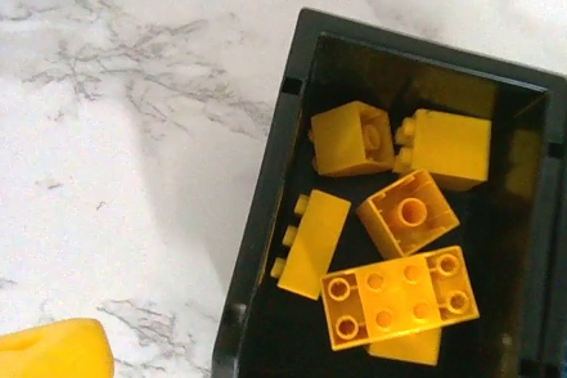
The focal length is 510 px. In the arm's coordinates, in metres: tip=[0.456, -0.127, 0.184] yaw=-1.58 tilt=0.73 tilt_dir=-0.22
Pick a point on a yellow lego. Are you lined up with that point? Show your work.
Yellow lego: pixel (406, 214)
Where the gripper would land if it went straight down: (302, 314)
Gap right in the picture ≈ 0.045 m
Gap up in the picture ≈ 0.047 m
Picture right, in the arm's axes = (cos(yaw), sin(yaw)) = (cos(-1.58), sin(-1.58)) = (-0.009, -1.000)
Picture up, in the arm's axes = (-sin(yaw), cos(yaw)) = (1.000, -0.009)
Move = gap right × picture right + gap up × picture up = 0.045 × (-0.009, -1.000) + 0.047 × (1.000, -0.009) = (0.047, -0.045) m
Target = tip + move = (0.456, -0.127) + (0.047, -0.045) = (0.503, -0.172) m
Length of the move = √(0.047² + (-0.045)²) = 0.065 m
Lined up (within 0.02 m)? 0.065 ≥ 0.02, so no
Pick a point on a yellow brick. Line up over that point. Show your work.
Yellow brick: pixel (448, 144)
Where the gripper would land if it went straight down: (302, 314)
Gap right in the picture ≈ 0.067 m
Gap up in the picture ≈ 0.084 m
Picture right, in the arm's axes = (cos(yaw), sin(yaw)) = (cos(-1.58), sin(-1.58)) = (-0.009, -1.000)
Picture up, in the arm's axes = (-sin(yaw), cos(yaw)) = (1.000, -0.009)
Move = gap right × picture right + gap up × picture up = 0.067 × (-0.009, -1.000) + 0.084 × (1.000, -0.009) = (0.083, -0.068) m
Target = tip + move = (0.456, -0.127) + (0.083, -0.068) = (0.539, -0.195) m
Length of the move = √(0.083² + (-0.068)²) = 0.107 m
Lined up already (within 0.02 m)? 0.107 ≥ 0.02, so no
